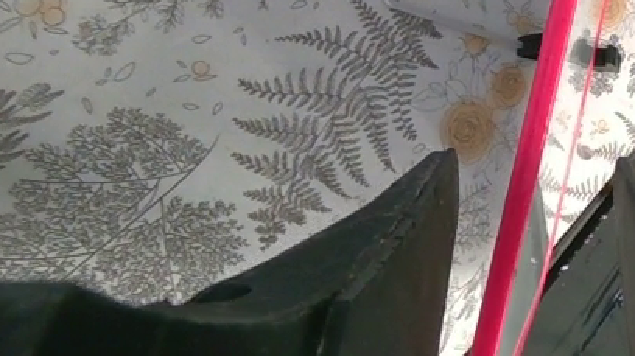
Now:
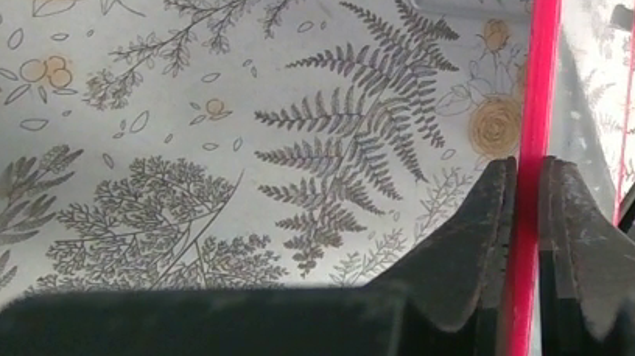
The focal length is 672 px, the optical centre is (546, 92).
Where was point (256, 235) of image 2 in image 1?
[222, 202]
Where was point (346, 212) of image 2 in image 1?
[313, 191]
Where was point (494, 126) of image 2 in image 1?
[465, 128]
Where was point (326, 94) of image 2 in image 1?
[309, 72]
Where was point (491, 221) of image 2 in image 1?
on the gripper
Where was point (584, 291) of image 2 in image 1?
on the gripper
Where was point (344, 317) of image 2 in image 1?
on the gripper
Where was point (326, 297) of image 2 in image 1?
on the gripper
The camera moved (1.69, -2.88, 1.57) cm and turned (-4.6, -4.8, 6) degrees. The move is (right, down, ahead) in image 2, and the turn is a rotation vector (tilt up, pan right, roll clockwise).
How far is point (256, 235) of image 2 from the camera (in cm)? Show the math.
In image 1: (222, 202)
Lens distortion: small
With the camera's turn undone = (222, 202) rotated by (4.6, 4.8, -6) degrees = (302, 173)
Shift in y = 173 - 235 = -62 px
Pixels from centre = 173 - 92 = 81 px
Depth = (focal length * move down - pixels from centre * move ahead) / shift = (672 * (-2.88) - 81 * 1.57) / (-62) = (-1935.36 - 127.17) / (-62) = -2062.53 / (-62) = 33.3 cm
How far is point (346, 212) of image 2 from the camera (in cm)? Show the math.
In image 1: (313, 191)
Lens distortion: small
With the camera's turn undone = (313, 191) rotated by (4.6, 4.8, -6) degrees = (385, 155)
Shift in y = 155 - 212 = -57 px
Pixels from centre = 155 - 92 = 63 px
Depth = (focal length * move down - pixels from centre * move ahead) / shift = (672 * (-2.88) - 63 * 1.57) / (-57) = (-1935.36 - 98.91) / (-57) = -2034.27 / (-57) = 35.7 cm
